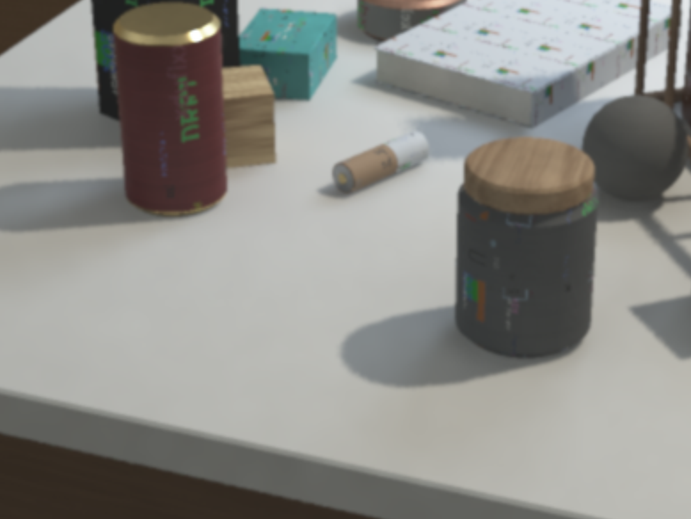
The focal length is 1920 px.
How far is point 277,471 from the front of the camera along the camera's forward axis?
38.82 inches

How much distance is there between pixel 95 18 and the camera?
1.33 meters

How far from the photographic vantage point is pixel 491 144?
3.473ft

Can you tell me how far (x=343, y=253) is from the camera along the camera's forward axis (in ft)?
3.84

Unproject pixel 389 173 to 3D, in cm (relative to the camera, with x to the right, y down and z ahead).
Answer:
(2.9, -5.6, 125.6)

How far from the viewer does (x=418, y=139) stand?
4.169 feet

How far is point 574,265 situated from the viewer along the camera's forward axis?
40.71 inches

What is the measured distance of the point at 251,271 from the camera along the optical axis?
115.1 cm

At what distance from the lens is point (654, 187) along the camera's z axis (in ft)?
3.94

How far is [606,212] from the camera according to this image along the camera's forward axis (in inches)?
47.85
